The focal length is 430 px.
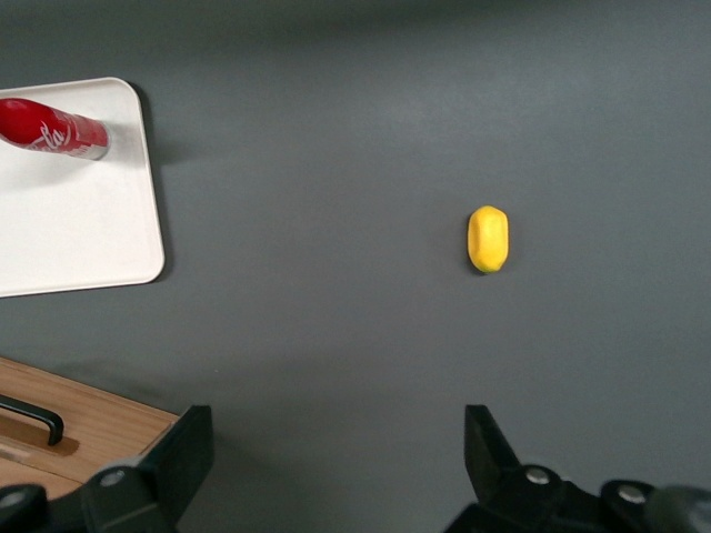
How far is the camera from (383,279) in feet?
1.874

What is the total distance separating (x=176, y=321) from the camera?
1.907 feet

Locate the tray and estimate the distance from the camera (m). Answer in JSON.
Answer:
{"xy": [79, 222], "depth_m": 0.565}

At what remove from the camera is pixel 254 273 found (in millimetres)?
572

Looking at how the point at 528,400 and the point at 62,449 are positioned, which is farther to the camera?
the point at 528,400

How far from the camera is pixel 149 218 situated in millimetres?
563

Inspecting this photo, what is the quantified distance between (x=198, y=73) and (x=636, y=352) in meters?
0.688

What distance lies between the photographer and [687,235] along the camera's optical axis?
55.9cm

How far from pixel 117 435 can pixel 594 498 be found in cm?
54.9

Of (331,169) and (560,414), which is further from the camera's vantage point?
(560,414)

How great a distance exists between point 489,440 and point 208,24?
592mm

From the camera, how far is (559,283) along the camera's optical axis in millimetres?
569

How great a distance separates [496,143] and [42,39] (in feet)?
1.938

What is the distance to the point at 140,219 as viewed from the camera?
22.17 inches

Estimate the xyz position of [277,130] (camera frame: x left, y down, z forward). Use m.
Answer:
(0.107, -0.176, 0.549)

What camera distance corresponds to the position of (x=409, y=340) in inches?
22.88

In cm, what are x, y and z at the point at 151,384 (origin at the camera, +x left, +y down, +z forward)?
(29.1, 16.4, 59.2)

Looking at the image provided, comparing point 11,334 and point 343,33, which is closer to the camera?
point 343,33
